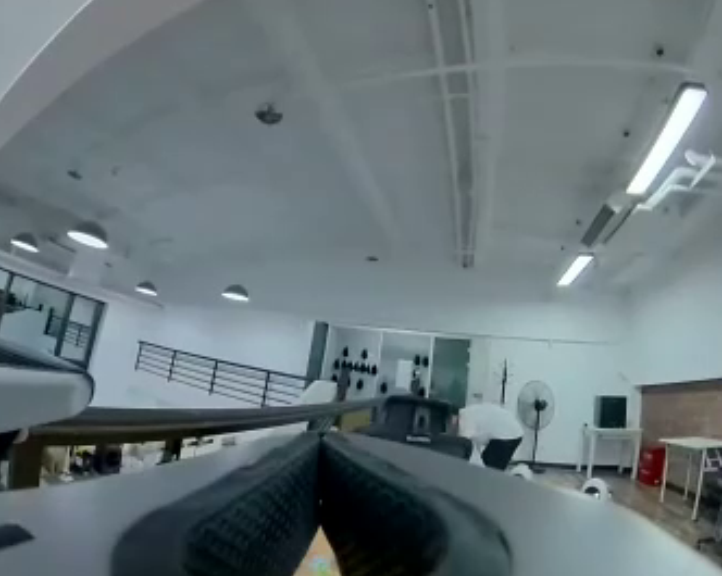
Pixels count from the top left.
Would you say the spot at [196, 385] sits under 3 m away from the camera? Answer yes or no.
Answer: no
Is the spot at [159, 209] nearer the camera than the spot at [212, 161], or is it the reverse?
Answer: The spot at [212, 161], it seems.
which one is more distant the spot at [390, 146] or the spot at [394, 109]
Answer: The spot at [390, 146] is the more distant one.
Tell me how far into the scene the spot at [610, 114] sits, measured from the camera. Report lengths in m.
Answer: 2.24 m or so.
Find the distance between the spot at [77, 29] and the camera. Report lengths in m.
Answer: Its depth is about 0.73 m.
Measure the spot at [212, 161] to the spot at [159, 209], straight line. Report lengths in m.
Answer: Best guess: 1.63 m.
